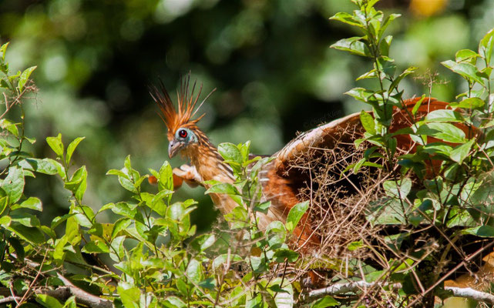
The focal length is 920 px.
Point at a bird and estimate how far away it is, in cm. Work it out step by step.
Position in the image: (280, 163)
Edges: (169, 154), (467, 133)
Apparent span = sqrt((467 - 169)^2 + (154 - 133)^2) = 299 px
True span: about 38.0 cm
Depth = focal length * true span / apparent span = 920 * 38.0 / 299 = 116.9 cm
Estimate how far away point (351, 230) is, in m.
0.83
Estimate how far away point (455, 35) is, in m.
1.58
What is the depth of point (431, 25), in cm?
161.6
